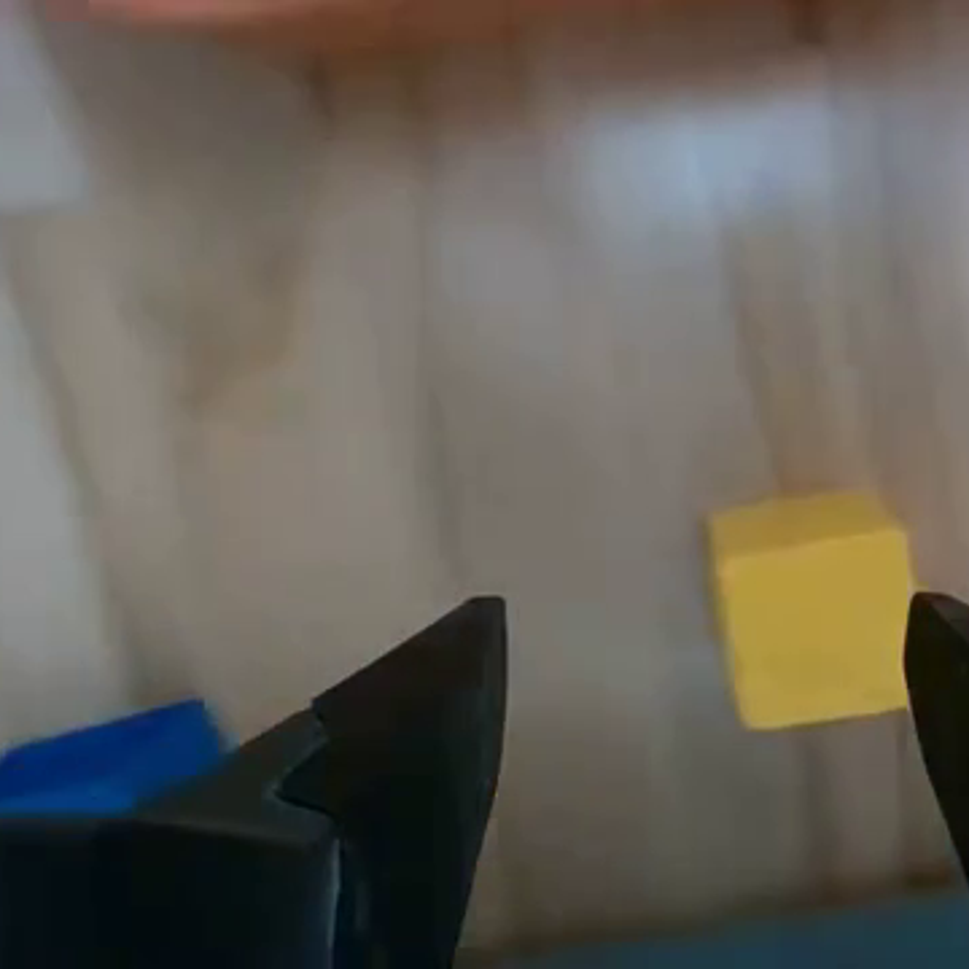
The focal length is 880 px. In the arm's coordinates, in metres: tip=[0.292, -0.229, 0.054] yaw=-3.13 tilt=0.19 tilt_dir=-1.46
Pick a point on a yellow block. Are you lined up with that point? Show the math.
Yellow block: pixel (814, 606)
Spot straight below the gripper: (679, 540)
Offset right in the picture: about 0.019 m
Offset up in the picture: about -0.003 m
Picture right, in the arm's axes = (cos(yaw), sin(yaw)) = (cos(-3.13), sin(-3.13)) = (-1.000, -0.012)
Picture up, in the arm's axes = (-sin(yaw), cos(yaw)) = (0.012, -1.000)
Move = offset right * picture right + offset up * picture up = 0.019 * (-1.000, -0.012) + (-0.003) * (0.012, -1.000) = (-0.019, 0.003) m
New position = tip + move = (0.292, -0.229) + (-0.019, 0.003) = (0.273, -0.226) m
Distance to move = sqrt((-0.019)^2 + 0.003^2) = 0.019 m
Lined up (within 0.02 m)? 0.019 < 0.02, so yes
